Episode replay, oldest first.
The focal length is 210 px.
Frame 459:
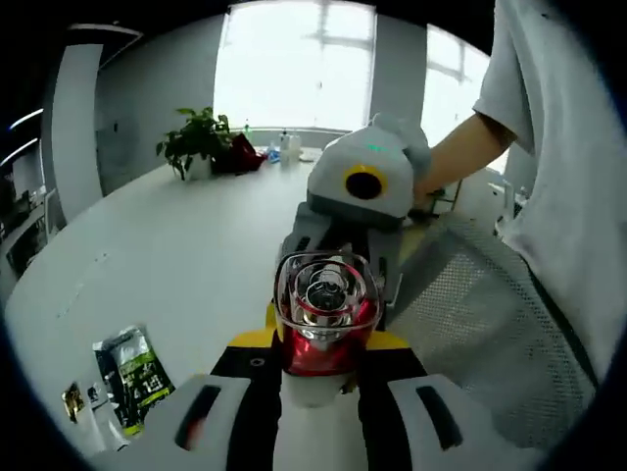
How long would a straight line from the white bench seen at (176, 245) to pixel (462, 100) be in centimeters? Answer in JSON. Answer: {"result_cm": 316.2}
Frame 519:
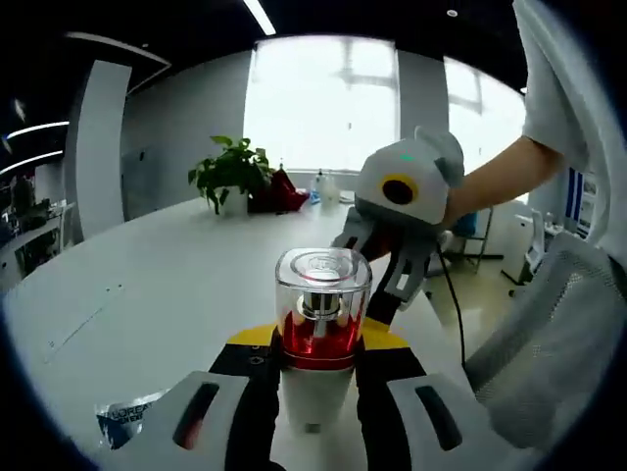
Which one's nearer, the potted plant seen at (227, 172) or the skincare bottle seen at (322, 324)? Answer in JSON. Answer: {"result": "skincare bottle"}
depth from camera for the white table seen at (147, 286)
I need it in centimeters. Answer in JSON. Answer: {"result_cm": 30.0}
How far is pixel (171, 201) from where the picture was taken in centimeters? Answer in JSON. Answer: {"result_cm": 240.0}
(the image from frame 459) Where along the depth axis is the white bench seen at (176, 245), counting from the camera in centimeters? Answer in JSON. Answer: {"result_cm": 39.5}
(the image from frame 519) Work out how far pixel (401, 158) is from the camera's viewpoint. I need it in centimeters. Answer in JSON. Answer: {"result_cm": 13.0}
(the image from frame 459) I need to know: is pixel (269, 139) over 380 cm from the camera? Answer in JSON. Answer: {"result": false}
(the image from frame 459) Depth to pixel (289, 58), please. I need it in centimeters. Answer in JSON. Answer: {"result_cm": 166.4}
